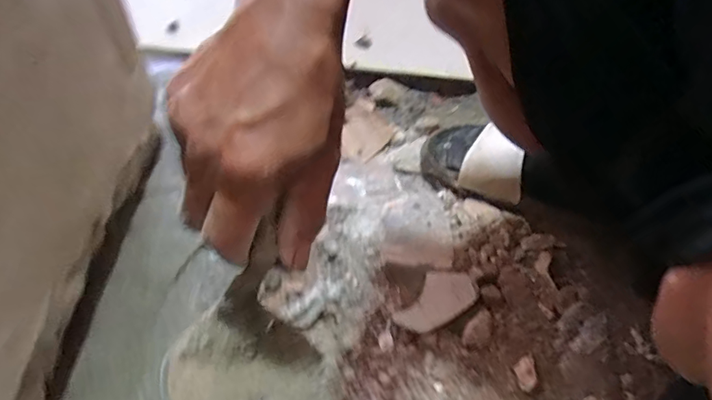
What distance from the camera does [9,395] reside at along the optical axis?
1.176 ft

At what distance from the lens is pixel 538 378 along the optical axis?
0.491 m

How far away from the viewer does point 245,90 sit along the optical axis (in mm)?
203

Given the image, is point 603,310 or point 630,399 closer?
point 630,399

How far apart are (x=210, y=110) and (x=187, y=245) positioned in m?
0.342

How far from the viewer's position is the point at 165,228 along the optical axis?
1.755 ft

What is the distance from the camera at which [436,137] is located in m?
0.657

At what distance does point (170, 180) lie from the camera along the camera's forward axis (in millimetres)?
572

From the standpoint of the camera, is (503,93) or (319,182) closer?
(319,182)

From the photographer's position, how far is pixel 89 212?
445 mm

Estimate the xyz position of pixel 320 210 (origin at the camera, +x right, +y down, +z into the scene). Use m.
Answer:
(-0.017, 0.005, 0.235)

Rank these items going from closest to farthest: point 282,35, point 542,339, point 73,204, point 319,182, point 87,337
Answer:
point 282,35, point 319,182, point 73,204, point 87,337, point 542,339

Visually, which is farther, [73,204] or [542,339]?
[542,339]

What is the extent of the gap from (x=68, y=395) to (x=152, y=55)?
46.7 cm

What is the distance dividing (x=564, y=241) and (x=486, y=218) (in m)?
0.096

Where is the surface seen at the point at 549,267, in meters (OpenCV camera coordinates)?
(0.231, 0.080, 0.573)

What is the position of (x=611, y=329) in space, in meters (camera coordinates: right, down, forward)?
(0.278, 0.141, 0.521)

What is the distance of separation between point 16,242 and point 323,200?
0.914 feet

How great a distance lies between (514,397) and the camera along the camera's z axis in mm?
484

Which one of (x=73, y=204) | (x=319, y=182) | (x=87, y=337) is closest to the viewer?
(x=319, y=182)

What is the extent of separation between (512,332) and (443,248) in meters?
0.120

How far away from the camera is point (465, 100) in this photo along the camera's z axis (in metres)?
0.708

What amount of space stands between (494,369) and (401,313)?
11.2 cm
